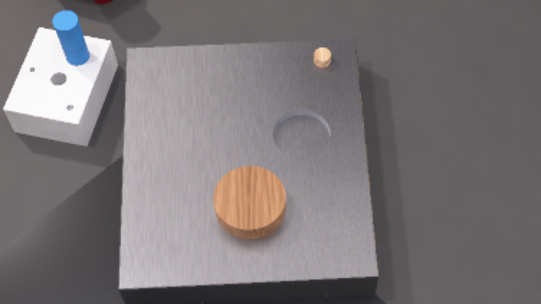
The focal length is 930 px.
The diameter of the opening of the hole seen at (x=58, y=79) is 1.2 cm.
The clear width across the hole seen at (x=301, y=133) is 4.1 cm.
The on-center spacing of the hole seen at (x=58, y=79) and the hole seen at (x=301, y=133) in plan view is 18.4 cm.
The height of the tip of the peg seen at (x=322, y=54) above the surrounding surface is 0.8 cm.
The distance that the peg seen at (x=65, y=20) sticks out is 4.1 cm.
